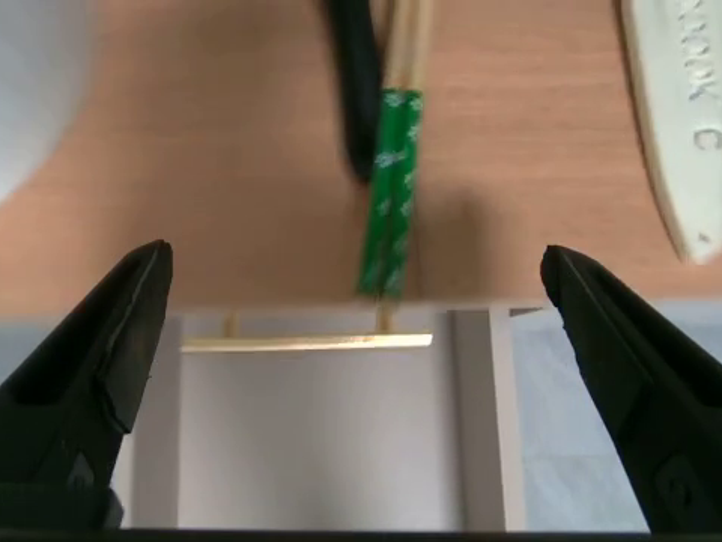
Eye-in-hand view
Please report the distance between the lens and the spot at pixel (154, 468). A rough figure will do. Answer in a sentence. The range from the camera to the spot at pixel (154, 468) is 46 cm.
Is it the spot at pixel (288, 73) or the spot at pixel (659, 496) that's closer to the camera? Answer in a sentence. Of the spot at pixel (288, 73) and the spot at pixel (659, 496), the shallower in depth is the spot at pixel (659, 496).
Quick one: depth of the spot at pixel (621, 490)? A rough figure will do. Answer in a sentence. Relative to the camera, the spot at pixel (621, 490) sits at a depth of 95 cm.
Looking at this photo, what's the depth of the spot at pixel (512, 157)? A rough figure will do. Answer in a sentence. The spot at pixel (512, 157) appears at a camera distance of 21 cm.
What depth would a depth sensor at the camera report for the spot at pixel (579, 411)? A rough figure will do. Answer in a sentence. Along the camera's viewing axis, the spot at pixel (579, 411) is 97 cm out.
